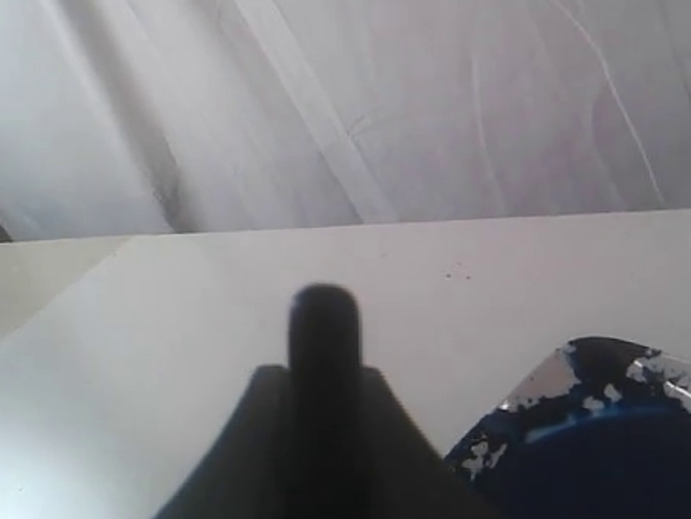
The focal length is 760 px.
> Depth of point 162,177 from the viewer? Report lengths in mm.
1135 millimetres
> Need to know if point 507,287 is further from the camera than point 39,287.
no
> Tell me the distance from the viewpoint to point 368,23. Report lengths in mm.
708 millimetres
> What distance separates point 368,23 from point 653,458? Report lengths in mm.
479 millimetres
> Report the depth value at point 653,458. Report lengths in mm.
365 millimetres
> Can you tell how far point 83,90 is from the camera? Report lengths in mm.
1125 millimetres
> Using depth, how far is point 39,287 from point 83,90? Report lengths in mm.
304 millimetres
